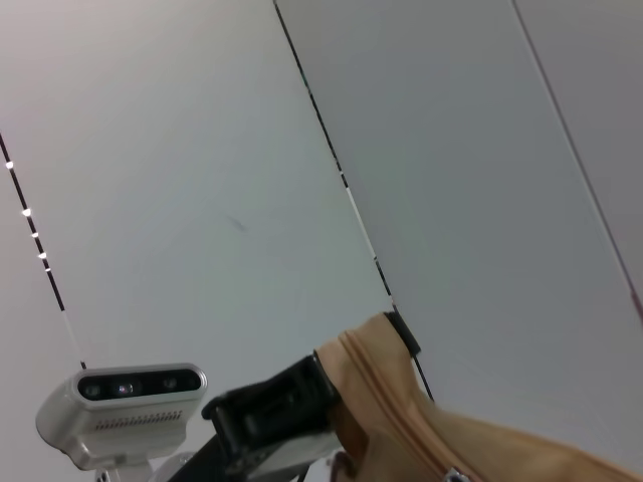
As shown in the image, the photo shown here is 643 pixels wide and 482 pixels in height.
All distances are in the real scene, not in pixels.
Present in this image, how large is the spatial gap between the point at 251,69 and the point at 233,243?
238 mm

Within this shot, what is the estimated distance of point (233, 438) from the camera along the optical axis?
22.1 cm

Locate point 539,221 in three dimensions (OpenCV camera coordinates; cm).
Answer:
(20.7, -2.1, 60.1)

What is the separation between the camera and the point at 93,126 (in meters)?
0.757

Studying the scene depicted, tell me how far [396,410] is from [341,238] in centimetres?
62.5

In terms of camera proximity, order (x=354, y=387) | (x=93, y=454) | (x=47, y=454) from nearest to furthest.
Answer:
1. (x=354, y=387)
2. (x=93, y=454)
3. (x=47, y=454)

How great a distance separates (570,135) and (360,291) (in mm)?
365

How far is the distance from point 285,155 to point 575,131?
392 millimetres

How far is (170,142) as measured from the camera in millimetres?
781

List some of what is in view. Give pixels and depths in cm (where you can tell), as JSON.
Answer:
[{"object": "bag", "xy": [422, 442]}, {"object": "tan zipper", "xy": [378, 396], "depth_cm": 21.2}]

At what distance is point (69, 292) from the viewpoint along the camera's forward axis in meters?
0.725

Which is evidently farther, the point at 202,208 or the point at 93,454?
the point at 202,208

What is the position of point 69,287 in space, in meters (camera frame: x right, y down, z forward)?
(-0.306, 0.053, 0.726)

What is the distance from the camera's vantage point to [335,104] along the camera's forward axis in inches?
32.05

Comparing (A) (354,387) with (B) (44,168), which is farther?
(B) (44,168)

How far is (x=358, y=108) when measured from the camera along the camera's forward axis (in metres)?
0.777

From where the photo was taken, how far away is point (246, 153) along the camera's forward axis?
0.807 m

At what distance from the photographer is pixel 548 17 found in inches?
20.67
